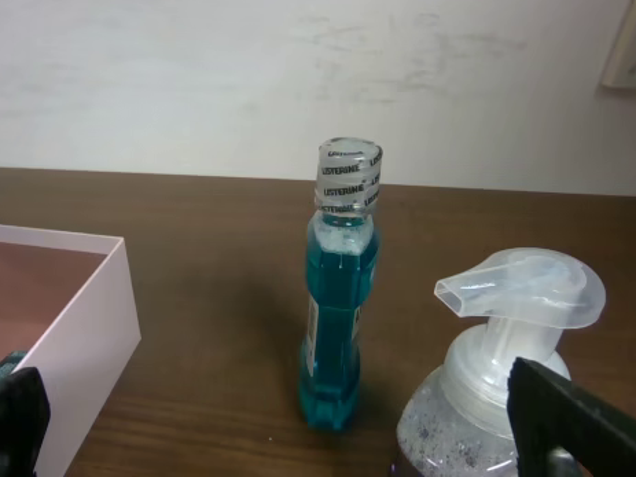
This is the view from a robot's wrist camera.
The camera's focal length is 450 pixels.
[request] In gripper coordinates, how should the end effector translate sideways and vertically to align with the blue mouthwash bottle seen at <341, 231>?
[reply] right by 3.9 cm, down by 2.0 cm
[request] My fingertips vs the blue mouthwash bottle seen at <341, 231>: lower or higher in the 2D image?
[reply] lower
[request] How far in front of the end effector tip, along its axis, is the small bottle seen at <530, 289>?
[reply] 4.7 cm
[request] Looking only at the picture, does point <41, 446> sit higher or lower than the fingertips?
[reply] lower
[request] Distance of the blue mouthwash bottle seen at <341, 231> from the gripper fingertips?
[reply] 13.3 cm
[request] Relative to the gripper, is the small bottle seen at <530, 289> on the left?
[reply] no
